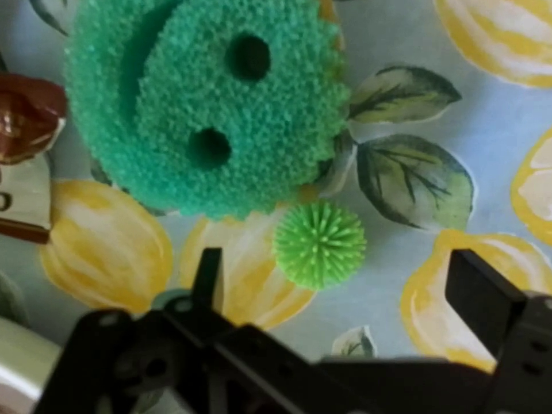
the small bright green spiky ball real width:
0.038 meters.
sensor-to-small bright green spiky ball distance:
0.170 meters.
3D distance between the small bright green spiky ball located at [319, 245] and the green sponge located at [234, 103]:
0.066 meters.
